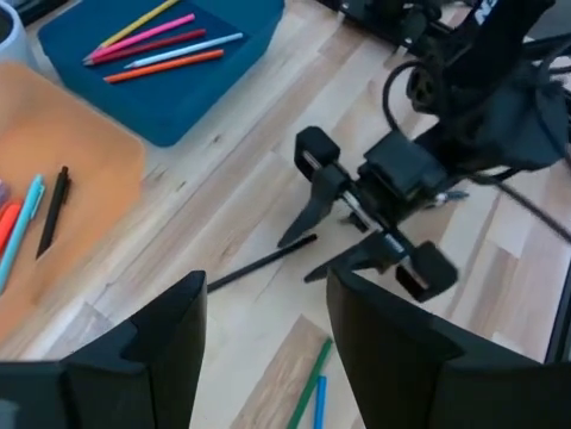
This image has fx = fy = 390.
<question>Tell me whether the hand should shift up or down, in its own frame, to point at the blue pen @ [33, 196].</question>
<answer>down</answer>
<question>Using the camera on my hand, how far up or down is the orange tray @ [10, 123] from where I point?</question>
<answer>0.010 metres up</answer>
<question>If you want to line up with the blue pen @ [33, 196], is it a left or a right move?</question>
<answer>left</answer>
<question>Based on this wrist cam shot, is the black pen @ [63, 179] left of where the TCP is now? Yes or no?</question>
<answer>yes</answer>
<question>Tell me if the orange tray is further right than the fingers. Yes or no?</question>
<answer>no</answer>
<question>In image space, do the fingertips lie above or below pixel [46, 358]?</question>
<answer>above</answer>
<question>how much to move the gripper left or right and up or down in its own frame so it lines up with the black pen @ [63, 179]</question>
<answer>0.186 metres left, 0.044 metres down</answer>
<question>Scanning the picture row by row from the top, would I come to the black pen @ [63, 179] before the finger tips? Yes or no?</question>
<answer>yes</answer>
